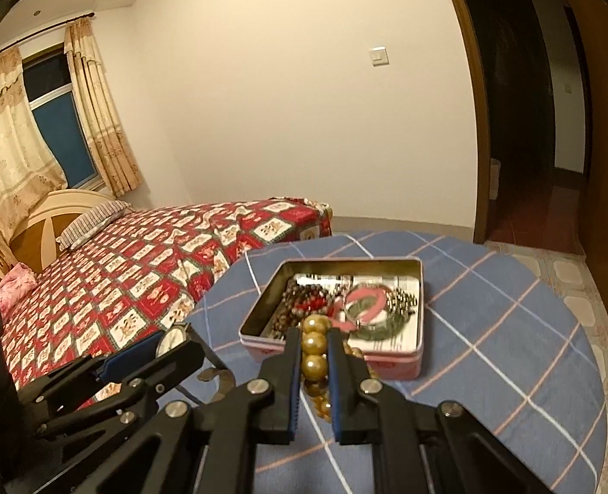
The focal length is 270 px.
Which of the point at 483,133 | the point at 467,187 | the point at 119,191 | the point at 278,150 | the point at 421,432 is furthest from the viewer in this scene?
the point at 119,191

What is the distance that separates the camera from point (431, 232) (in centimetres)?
138.8

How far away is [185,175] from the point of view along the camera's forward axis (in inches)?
86.25

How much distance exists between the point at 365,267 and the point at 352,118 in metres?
1.184

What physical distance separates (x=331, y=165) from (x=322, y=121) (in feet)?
0.875

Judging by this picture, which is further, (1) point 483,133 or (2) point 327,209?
(1) point 483,133

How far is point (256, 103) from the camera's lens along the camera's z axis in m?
1.482

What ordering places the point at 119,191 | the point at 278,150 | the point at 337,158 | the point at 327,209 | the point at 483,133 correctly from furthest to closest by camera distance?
1. the point at 119,191
2. the point at 278,150
3. the point at 337,158
4. the point at 483,133
5. the point at 327,209

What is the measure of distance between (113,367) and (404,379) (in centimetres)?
24.6

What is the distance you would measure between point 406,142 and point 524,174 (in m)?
1.910

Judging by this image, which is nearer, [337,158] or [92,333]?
[92,333]

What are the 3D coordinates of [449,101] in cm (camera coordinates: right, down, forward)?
(67.6, -70.9, 97.8)

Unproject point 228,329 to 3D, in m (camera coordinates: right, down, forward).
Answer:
(-0.106, 0.114, 0.346)

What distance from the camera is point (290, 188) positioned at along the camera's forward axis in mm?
1731

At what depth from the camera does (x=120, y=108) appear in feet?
5.383

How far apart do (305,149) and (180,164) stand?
1.291 meters

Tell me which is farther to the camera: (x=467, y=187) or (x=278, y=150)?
(x=278, y=150)

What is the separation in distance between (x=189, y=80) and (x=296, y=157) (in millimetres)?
1092

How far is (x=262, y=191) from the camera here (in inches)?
73.47

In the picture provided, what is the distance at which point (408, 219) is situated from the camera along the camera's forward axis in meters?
1.442

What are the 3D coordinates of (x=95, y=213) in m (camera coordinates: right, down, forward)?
(-1.459, -0.270, 1.423)

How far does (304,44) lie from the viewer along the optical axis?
1.139 metres

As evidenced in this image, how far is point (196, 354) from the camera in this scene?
0.428 ft
